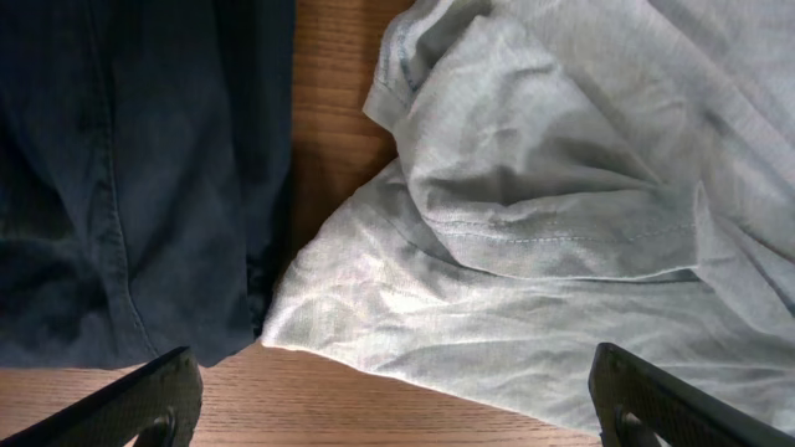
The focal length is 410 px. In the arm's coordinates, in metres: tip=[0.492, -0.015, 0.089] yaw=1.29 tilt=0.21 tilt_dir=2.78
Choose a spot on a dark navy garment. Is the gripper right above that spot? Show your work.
Dark navy garment: pixel (144, 81)
Spot straight below the gripper: (393, 269)
Error right in the picture ≈ -0.079 m
Error up in the picture ≈ 0.068 m
Picture right, in the arm's axes = (cos(yaw), sin(yaw)) = (cos(1.29), sin(1.29)) = (0.277, 0.961)
Picture up, in the arm's axes = (-sin(yaw), cos(yaw)) = (-0.961, 0.277)
Move = error right × picture right + error up × picture up = -0.079 × (0.277, 0.961) + 0.068 × (-0.961, 0.277) = (-0.087, -0.057) m
Target = tip + move = (0.492, -0.015) + (-0.087, -0.057) = (0.405, -0.072) m
Length of the move = √((-0.087)² + (-0.057)²) = 0.104 m
Lined up (within 0.02 m)? 0.104 ≥ 0.02, so no
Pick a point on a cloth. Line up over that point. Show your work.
Cloth: pixel (573, 222)
Spot straight below the gripper: (393, 269)
Error right in the picture ≈ 0.072 m
Error up in the picture ≈ 0.017 m
Picture right, in the arm's axes = (cos(yaw), sin(yaw)) = (cos(1.29), sin(1.29)) = (0.277, 0.961)
Picture up, in the arm's axes = (-sin(yaw), cos(yaw)) = (-0.961, 0.277)
Move = error right × picture right + error up × picture up = 0.072 × (0.277, 0.961) + 0.017 × (-0.961, 0.277) = (0.004, 0.074) m
Target = tip + move = (0.492, -0.015) + (0.004, 0.074) = (0.496, 0.059) m
Length of the move = √(0.004² + 0.074²) = 0.074 m
Lined up already (within 0.02 m)? 0.074 ≥ 0.02, so no
